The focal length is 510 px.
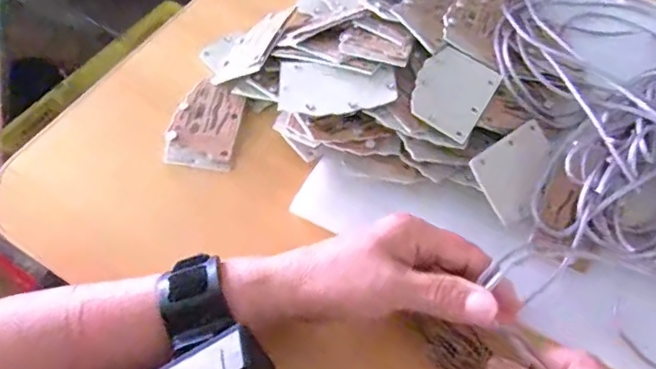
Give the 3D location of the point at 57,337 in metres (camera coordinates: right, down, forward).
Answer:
(-0.145, 0.082, 0.270)

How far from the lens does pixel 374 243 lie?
280 mm

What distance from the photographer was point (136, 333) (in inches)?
10.80

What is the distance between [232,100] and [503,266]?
0.799 feet

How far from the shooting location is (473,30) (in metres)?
0.421

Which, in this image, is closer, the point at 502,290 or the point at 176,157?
the point at 502,290

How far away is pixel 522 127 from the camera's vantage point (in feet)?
1.269

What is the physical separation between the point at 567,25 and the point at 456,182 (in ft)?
0.725

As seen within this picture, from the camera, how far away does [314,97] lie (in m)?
0.364

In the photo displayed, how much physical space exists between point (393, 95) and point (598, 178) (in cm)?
15.8

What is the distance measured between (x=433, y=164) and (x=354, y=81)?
0.273ft

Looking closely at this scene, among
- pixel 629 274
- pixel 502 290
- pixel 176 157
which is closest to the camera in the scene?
pixel 502 290

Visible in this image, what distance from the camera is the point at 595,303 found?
1.111ft

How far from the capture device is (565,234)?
0.354 meters

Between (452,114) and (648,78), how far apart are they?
18.6cm

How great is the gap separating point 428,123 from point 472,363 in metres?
0.163

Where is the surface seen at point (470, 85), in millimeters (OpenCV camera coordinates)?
(110, -76, 389)

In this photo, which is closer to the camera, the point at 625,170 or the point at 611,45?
the point at 625,170

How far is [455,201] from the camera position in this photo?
1.184ft

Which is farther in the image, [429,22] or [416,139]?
[429,22]

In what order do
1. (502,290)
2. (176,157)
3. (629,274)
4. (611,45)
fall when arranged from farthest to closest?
(611,45) > (176,157) > (629,274) > (502,290)

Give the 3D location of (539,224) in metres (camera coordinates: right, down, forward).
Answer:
(0.150, 0.028, 0.358)

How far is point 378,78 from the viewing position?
0.373 m
